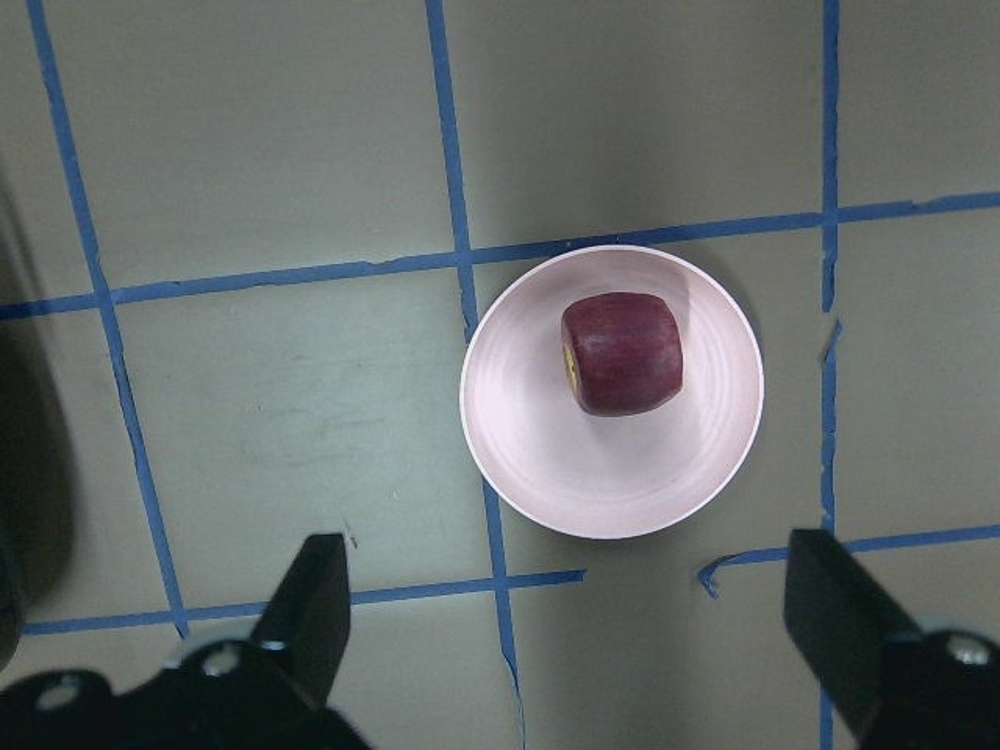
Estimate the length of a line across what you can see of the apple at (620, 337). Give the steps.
Actual size ≈ 7.4 cm
Edges: (614, 293), (631, 412)
Apparent size = √((631 - 614)² + (412 - 293)²) = 120 px
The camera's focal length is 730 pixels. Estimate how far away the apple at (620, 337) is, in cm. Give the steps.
Depth = focal length · actual size / apparent size = 730 · 7.4 / 120 = 45.0 cm
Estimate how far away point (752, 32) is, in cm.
45.1
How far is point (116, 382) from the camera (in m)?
0.498
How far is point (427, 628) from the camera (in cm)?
54.8
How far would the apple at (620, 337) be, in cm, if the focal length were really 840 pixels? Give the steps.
Depth = focal length · actual size / apparent size = 840 · 7.4 / 120 = 51.8 cm
